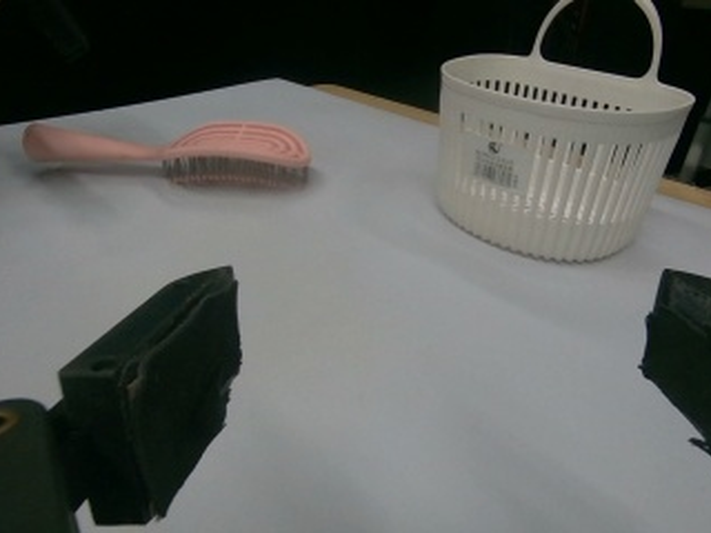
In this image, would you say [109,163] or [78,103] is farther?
[78,103]

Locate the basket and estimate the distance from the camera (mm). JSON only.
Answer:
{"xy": [561, 145], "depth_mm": 263}

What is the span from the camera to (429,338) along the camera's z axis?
9.76 inches

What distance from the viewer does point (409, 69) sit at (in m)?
1.56

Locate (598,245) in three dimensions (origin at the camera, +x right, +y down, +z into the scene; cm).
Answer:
(15.6, -1.4, 29.8)

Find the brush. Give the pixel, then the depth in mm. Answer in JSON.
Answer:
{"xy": [198, 149], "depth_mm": 397}

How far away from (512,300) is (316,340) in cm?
11.5

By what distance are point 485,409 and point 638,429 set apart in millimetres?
66

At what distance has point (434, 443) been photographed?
195 millimetres

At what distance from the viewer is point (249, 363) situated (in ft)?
0.77

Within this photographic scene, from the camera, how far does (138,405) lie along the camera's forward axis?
0.07 metres

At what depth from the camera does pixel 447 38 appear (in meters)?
1.48

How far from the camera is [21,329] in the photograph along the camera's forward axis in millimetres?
257

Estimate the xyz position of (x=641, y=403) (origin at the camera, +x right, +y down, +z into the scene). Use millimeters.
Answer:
(130, 62, 210)

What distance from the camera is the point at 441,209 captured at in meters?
0.37

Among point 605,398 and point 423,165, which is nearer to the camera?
point 605,398

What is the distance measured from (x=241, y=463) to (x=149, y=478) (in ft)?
0.43

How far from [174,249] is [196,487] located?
0.18 metres

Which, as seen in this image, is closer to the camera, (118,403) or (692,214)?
(118,403)
